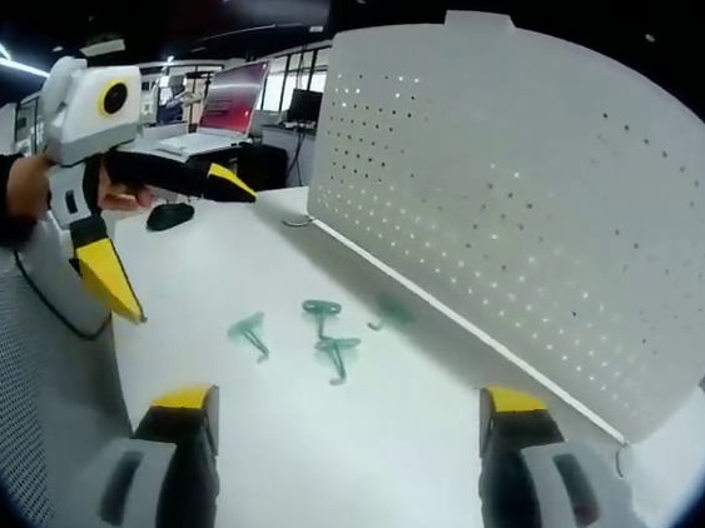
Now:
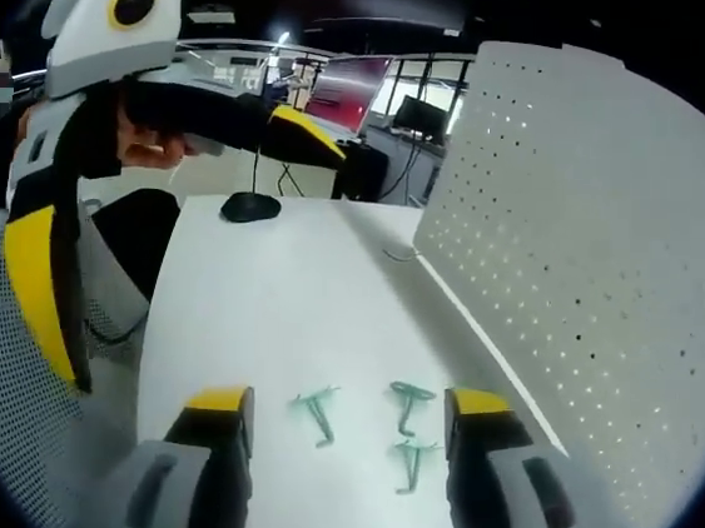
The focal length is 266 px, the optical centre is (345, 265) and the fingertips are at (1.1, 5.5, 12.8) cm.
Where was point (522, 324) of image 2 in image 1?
[416, 250]
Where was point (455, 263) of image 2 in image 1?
[351, 220]
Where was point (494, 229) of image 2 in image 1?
[379, 186]
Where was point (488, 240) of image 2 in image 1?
[376, 196]
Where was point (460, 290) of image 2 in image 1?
[357, 239]
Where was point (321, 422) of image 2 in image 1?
[257, 344]
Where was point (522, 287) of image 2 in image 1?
[415, 225]
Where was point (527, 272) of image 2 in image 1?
[418, 213]
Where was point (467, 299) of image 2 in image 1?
[365, 244]
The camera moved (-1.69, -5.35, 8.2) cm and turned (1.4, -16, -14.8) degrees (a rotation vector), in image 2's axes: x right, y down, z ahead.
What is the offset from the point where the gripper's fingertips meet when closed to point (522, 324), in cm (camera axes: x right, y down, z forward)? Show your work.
Match in image 1: (416, 250)
Lens distortion: too large to triangulate
Estimated depth ≈ 24.6 cm
Right of the camera ≈ 20.0 cm
Down from the camera ≈ 6.7 cm
From the fingertips = (right, down, depth) - fingertips = (20.0, 6.7, 24.6) - (1.1, 5.5, 12.8) = (18.9, 1.2, 11.8) cm
Between the fingers? no
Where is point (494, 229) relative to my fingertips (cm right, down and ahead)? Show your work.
Match in image 1: (379, 186)
Lens distortion: too large to triangulate
Estimated depth ≈ 28.5 cm
Right of the camera ≈ 18.0 cm
Down from the camera ≈ -4.4 cm
From the fingertips = (right, down, depth) - fingertips = (18.0, -4.4, 28.5) - (1.1, 5.5, 12.8) = (16.9, -9.9, 15.7) cm
Between the fingers? no
